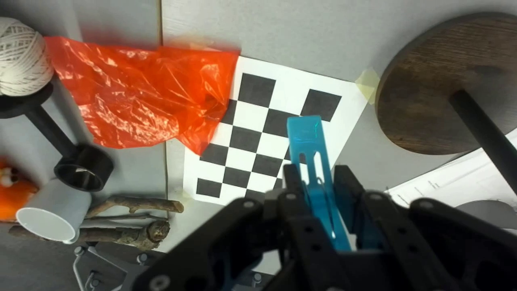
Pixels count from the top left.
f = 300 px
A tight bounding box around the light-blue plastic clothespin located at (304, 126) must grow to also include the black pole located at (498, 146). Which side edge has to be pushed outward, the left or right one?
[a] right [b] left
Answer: [a]
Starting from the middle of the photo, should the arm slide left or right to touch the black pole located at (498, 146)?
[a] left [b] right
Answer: [b]
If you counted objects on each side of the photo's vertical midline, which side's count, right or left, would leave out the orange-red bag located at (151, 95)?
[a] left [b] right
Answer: [b]
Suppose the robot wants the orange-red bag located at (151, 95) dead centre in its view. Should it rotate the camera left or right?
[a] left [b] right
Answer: [a]
